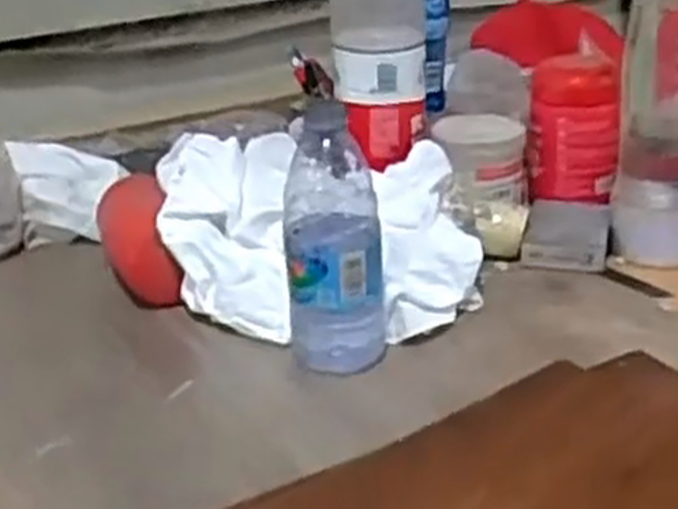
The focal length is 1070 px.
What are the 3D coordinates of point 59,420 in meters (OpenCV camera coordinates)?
(-0.190, 0.112, 0.728)

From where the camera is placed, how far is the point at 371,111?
3.105ft

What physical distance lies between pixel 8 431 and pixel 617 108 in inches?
23.12

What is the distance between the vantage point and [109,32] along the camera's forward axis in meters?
1.252

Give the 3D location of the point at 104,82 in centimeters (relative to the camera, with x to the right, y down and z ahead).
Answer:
(-28.4, -20.7, 127.2)

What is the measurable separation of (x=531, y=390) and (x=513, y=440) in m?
0.054

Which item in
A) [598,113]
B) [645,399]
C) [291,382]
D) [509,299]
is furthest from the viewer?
[598,113]

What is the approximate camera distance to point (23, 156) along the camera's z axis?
991 millimetres

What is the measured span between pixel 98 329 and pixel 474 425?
32.9 centimetres

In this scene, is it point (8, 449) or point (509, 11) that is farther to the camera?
point (509, 11)

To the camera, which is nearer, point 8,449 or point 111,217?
point 8,449

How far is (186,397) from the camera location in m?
0.754

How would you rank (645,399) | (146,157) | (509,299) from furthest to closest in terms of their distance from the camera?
(146,157) > (509,299) > (645,399)

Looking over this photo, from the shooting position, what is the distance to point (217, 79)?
1.319 metres

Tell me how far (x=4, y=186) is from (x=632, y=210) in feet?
1.742

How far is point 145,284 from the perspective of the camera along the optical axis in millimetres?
844

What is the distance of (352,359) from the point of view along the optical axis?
771 millimetres

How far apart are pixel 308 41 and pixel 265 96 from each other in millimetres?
90

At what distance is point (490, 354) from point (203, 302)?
220 millimetres

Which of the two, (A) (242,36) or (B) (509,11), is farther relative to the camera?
(B) (509,11)

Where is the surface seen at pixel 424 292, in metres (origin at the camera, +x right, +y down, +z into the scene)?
(0.065, 0.028, 0.814)

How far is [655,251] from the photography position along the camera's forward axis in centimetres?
89.8

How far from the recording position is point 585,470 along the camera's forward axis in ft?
1.950
